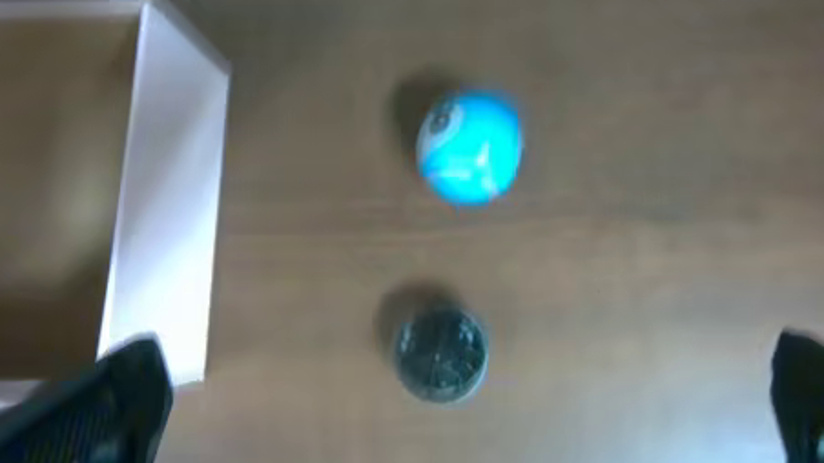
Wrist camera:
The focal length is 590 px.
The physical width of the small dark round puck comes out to 0.05 m.
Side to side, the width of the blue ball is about 0.06 m.
